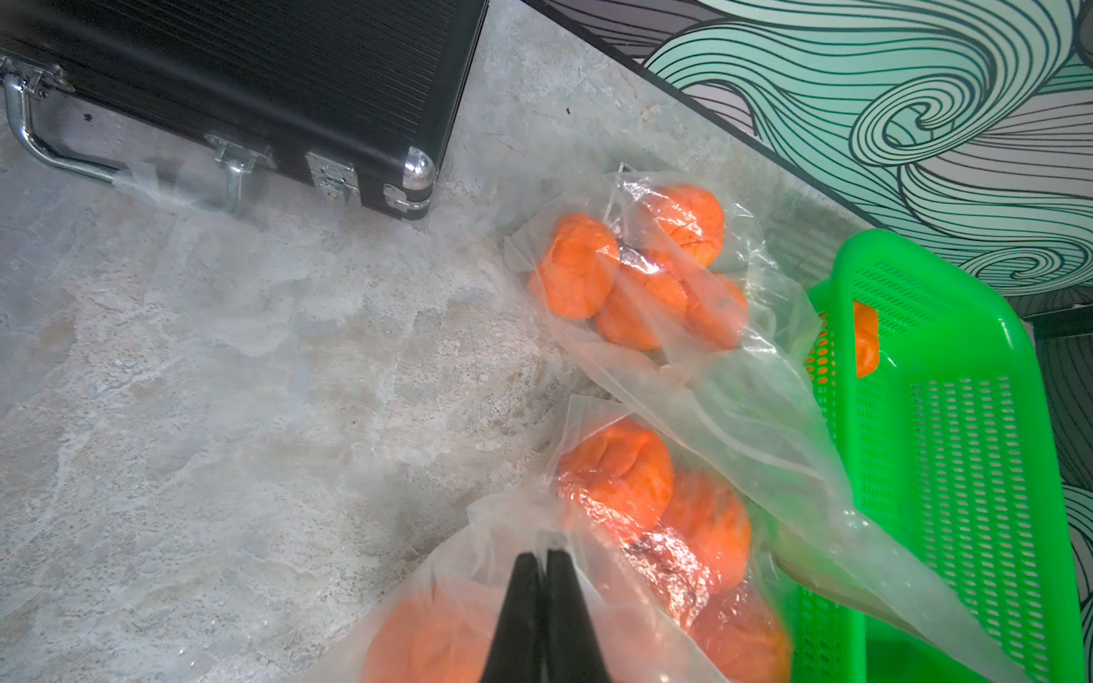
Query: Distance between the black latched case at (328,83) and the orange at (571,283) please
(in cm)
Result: 16.9 centimetres
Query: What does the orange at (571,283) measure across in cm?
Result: 4.9 centimetres
